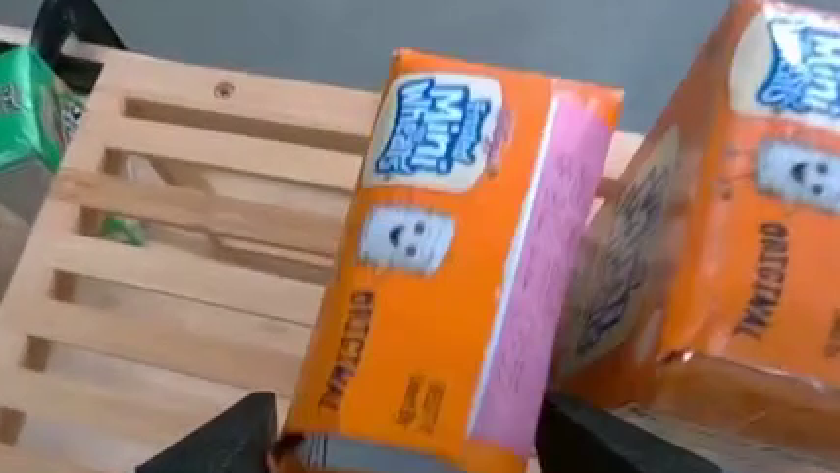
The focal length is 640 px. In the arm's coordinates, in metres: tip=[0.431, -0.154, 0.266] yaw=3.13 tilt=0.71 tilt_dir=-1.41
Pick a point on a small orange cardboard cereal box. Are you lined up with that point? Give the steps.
Small orange cardboard cereal box: at (450, 279)
Spot straight below the gripper: (415, 415)
Error right in the picture ≈ 0.007 m
Error up in the picture ≈ 0.017 m
Picture right, in the arm's axes = (cos(yaw), sin(yaw)) = (cos(3.13), sin(3.13)) = (-1.000, 0.012)
Picture up, in the arm's axes = (-sin(yaw), cos(yaw)) = (-0.012, -1.000)
Move = error right · picture right + error up · picture up = 0.007 · (-1.000, 0.012) + 0.017 · (-0.012, -1.000) = (-0.007, -0.017) m
Goal = tip + move = (0.431, -0.154) + (-0.007, -0.017) = (0.424, -0.171) m
Length of the move = √((-0.007)² + (-0.017)²) = 0.018 m
Lined up (within 0.02 m)? 0.018 < 0.02, so yes
